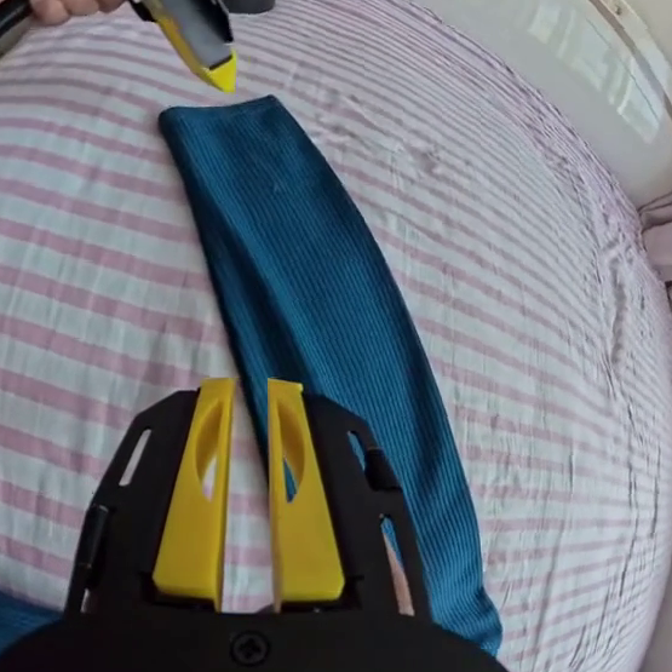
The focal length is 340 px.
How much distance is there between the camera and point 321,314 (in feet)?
0.89

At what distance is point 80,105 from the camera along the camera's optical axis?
8.90 inches

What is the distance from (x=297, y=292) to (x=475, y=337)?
20.6 centimetres

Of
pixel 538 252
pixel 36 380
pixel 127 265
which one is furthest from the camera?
pixel 538 252

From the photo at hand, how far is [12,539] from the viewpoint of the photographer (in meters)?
0.12

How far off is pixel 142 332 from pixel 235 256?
0.302 ft

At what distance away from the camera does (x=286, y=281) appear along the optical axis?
10.48 inches

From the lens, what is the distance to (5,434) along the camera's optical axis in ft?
0.46

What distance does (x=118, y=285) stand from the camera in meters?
0.21

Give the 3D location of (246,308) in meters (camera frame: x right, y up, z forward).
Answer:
(-0.065, 0.021, 0.242)

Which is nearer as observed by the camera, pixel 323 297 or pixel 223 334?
pixel 223 334

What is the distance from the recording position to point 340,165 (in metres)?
0.34

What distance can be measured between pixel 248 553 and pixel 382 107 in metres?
0.53

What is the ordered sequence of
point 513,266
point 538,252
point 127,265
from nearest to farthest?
point 127,265 → point 513,266 → point 538,252

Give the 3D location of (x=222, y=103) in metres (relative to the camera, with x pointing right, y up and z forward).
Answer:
(-0.105, 0.253, 0.305)

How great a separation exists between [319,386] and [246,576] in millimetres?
147

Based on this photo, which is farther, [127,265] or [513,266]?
[513,266]

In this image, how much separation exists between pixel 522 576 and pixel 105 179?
0.60 metres

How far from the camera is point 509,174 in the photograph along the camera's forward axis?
0.54m

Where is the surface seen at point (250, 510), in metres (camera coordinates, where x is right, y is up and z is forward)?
(-0.055, -0.118, 0.203)

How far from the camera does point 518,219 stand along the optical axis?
0.50m

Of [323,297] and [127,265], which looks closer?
[127,265]

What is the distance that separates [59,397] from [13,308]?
7.6cm
